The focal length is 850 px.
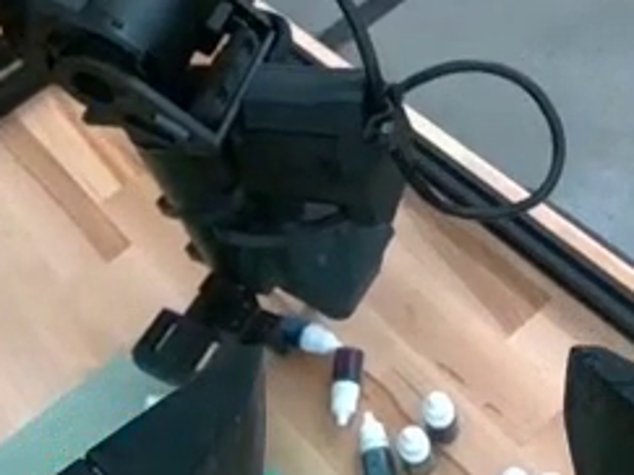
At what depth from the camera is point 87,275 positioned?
62.8 cm

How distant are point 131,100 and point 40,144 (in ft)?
1.29

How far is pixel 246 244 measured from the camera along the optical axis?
434mm

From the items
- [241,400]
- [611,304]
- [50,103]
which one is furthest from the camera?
[50,103]

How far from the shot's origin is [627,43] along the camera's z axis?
5.920 feet

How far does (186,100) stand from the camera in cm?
37.0

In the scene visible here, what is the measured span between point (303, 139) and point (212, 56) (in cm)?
5.9

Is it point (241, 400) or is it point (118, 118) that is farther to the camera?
point (118, 118)

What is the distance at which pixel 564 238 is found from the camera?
0.55m

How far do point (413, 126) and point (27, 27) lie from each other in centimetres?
33.3

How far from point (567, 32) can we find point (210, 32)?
1.63m

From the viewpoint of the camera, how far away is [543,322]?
53.2 cm

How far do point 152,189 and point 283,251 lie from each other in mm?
257

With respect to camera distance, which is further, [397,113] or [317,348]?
[317,348]

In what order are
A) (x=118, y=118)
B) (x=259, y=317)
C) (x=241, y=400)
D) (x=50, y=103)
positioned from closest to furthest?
1. (x=241, y=400)
2. (x=118, y=118)
3. (x=259, y=317)
4. (x=50, y=103)

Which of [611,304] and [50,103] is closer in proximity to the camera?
[611,304]

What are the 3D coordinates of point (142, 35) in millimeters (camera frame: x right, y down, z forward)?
(-70, -81, 345)

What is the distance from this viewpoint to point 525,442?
49.1 cm

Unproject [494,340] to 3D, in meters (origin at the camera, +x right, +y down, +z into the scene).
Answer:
(0.113, 0.065, 0.532)

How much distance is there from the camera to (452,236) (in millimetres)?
582

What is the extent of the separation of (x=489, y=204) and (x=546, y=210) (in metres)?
0.04

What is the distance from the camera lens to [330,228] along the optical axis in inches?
16.72

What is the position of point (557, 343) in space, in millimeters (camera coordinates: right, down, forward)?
(150, 66, 522)
